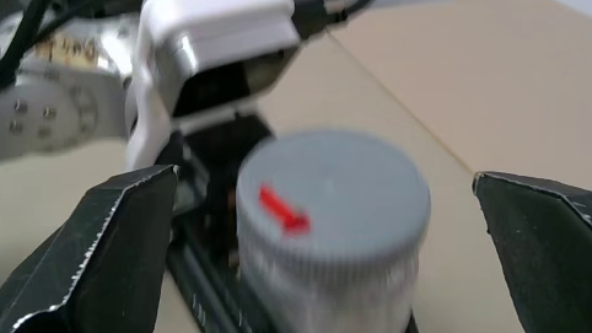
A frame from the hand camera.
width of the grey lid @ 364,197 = 4.6 cm.
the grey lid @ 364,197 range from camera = 11.8 cm.
